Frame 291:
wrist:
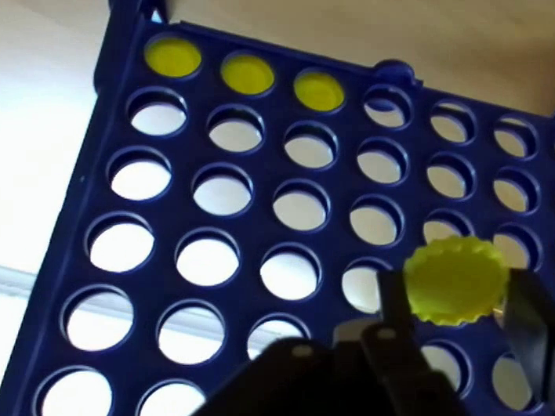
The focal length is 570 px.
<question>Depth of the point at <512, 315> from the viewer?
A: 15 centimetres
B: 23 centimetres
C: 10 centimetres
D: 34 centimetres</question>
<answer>A</answer>
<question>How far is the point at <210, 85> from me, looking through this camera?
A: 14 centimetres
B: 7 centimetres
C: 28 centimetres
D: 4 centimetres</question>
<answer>C</answer>
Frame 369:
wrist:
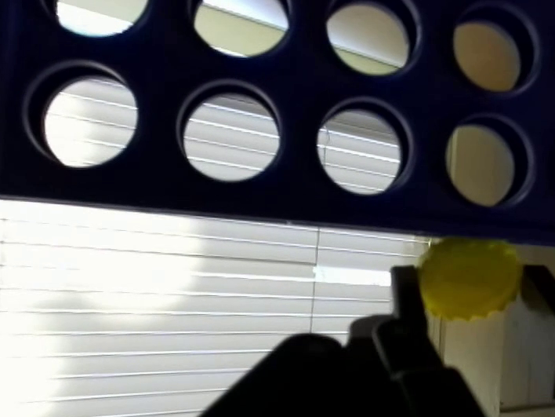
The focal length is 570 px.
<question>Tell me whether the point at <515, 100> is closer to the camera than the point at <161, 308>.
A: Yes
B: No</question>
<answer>A</answer>
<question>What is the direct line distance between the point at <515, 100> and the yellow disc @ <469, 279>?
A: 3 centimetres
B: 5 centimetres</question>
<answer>B</answer>
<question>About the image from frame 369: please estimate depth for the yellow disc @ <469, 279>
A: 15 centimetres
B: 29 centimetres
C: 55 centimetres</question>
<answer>A</answer>
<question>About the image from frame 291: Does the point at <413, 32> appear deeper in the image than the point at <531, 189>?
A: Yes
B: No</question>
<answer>A</answer>
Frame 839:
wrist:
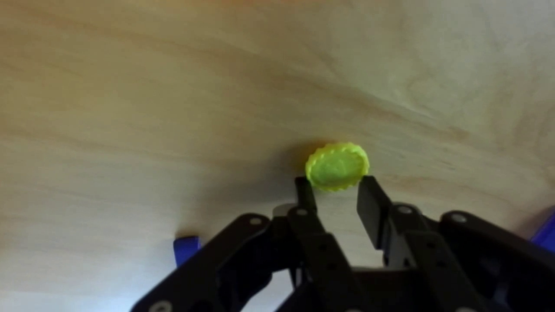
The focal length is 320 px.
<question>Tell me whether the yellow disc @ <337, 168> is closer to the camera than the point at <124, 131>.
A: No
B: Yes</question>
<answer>A</answer>
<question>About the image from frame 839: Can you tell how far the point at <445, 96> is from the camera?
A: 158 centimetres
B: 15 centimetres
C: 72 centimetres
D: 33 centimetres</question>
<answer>B</answer>
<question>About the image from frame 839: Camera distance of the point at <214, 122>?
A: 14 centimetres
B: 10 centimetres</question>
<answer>A</answer>
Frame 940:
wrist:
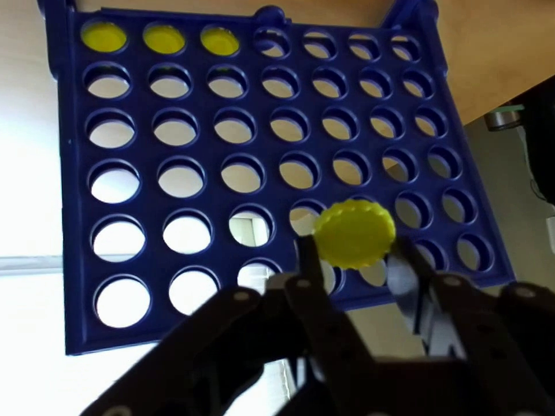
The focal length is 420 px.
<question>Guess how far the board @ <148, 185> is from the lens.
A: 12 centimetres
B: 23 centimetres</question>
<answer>B</answer>
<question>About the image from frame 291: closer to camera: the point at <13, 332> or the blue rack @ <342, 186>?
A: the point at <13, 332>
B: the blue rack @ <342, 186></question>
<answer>B</answer>
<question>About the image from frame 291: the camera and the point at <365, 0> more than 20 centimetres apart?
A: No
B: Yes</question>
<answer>B</answer>
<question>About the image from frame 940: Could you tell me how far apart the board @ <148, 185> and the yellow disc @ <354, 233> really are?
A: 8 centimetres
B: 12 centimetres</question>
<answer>B</answer>
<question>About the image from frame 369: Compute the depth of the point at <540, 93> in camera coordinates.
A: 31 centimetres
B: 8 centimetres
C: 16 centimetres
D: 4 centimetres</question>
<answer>C</answer>
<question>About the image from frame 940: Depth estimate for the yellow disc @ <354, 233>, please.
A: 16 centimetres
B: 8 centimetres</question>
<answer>A</answer>
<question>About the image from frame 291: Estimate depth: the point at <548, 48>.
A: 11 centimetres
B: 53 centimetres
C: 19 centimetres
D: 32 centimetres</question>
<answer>D</answer>
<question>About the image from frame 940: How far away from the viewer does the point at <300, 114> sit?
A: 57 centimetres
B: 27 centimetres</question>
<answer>B</answer>
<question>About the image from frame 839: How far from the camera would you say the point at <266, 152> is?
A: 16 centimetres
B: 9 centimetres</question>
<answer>A</answer>
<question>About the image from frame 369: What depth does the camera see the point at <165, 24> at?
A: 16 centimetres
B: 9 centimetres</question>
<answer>A</answer>
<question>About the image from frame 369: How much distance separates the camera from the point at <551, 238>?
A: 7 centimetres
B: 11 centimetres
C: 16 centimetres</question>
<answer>C</answer>
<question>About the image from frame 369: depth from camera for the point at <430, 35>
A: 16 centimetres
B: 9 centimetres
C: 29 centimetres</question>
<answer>A</answer>
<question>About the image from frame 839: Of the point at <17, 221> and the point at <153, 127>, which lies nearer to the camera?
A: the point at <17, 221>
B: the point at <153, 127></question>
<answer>B</answer>
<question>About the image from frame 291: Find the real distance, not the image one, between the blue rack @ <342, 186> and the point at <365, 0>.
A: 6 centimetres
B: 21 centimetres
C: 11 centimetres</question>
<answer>C</answer>
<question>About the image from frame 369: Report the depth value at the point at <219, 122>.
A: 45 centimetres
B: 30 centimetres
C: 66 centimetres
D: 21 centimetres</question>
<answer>C</answer>
